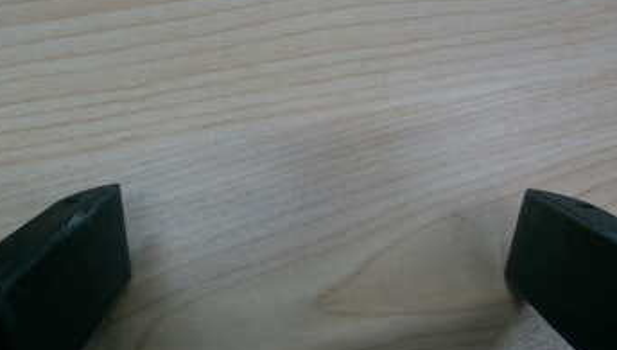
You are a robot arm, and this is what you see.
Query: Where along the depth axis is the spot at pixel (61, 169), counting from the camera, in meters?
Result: Maybe 0.104 meters.
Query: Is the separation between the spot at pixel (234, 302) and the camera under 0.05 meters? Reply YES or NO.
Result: NO
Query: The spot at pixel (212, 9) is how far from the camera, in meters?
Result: It's roughly 0.134 meters from the lens.
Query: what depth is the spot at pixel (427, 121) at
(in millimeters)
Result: Roughly 120 millimeters.
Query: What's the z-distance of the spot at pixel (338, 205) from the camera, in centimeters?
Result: It's about 10.6 centimeters away.
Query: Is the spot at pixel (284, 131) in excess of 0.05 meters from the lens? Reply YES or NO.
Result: YES
